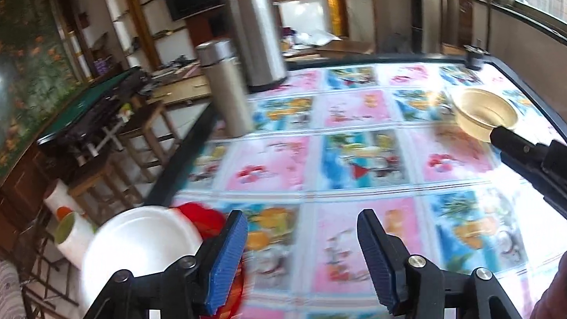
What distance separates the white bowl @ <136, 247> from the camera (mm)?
~226 mm
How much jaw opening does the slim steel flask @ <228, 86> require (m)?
~0.064 m
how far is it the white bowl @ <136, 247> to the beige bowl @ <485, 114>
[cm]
~62.6 cm
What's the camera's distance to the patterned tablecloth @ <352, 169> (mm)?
~351 mm
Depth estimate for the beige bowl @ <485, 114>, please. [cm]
~38.3 cm
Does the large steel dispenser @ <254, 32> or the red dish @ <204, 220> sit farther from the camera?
The large steel dispenser
